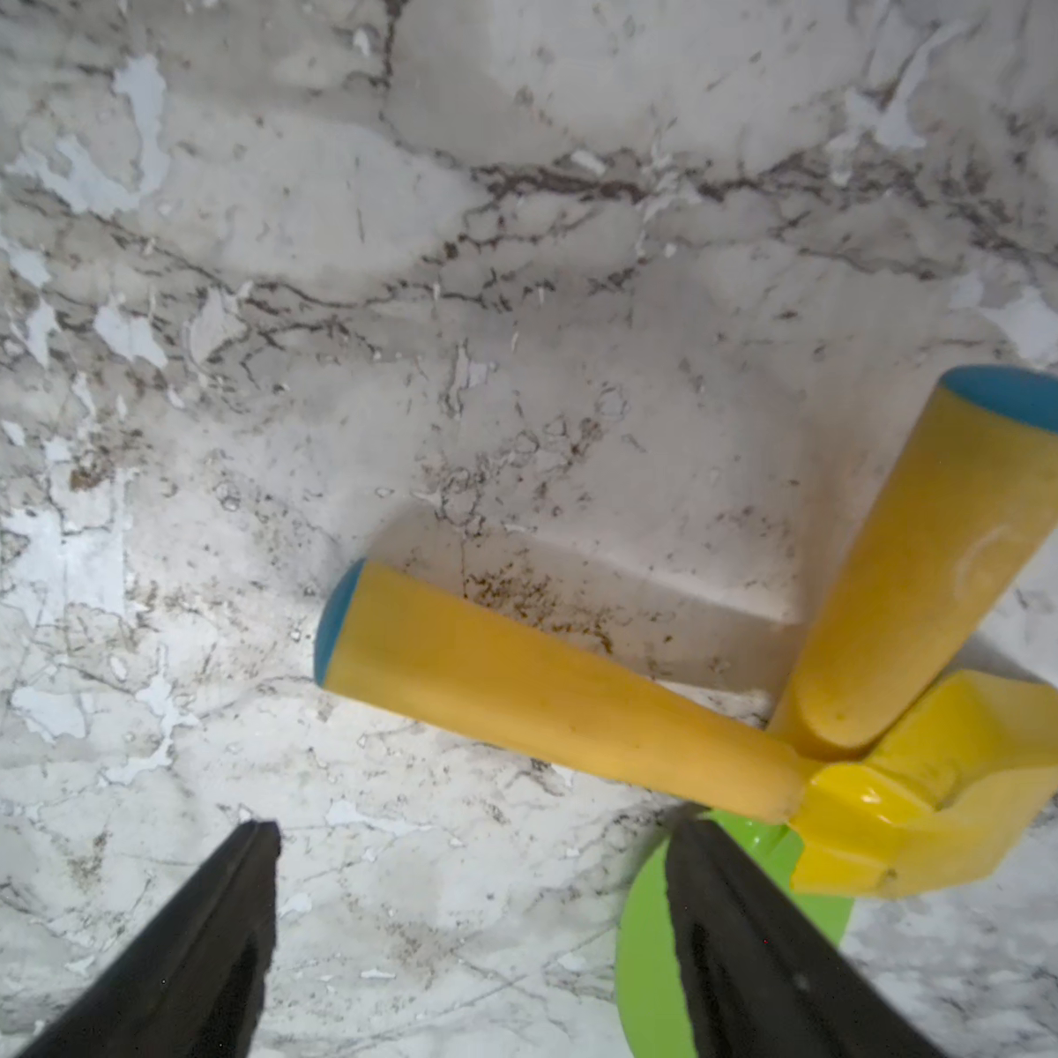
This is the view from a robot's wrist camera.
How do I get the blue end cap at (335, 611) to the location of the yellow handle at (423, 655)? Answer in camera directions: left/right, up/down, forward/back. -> 1.6 cm right, 0.8 cm down, 0.0 cm back
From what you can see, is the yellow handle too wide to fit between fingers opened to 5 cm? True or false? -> False
